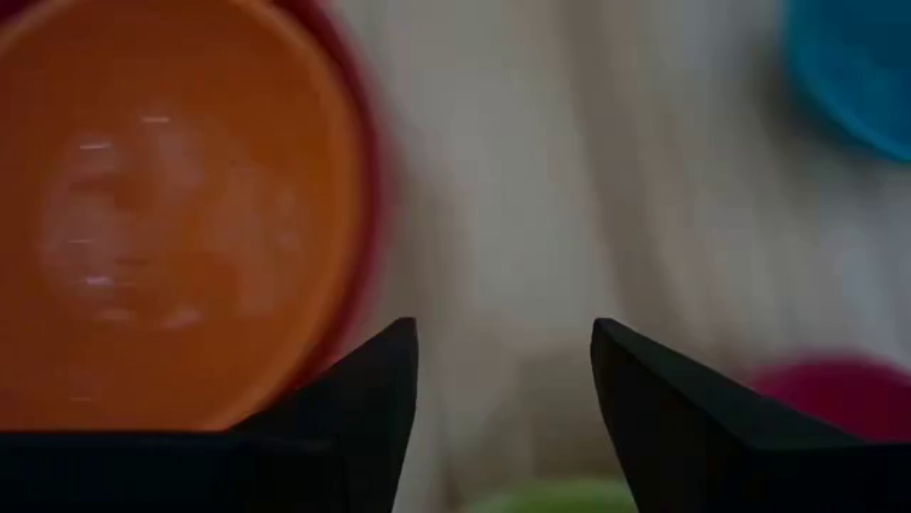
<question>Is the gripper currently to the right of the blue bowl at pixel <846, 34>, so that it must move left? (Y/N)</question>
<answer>N</answer>
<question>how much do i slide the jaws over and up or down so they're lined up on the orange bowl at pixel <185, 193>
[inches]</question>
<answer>6.0 inches to the left, then 0.2 inches up</answer>
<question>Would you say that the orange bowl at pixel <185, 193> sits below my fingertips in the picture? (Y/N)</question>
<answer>N</answer>
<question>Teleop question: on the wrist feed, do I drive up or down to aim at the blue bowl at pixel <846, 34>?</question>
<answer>up</answer>
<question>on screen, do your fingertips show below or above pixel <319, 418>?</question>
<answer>above</answer>
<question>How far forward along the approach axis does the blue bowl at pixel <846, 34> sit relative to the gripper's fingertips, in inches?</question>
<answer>roughly 6.2 inches</answer>
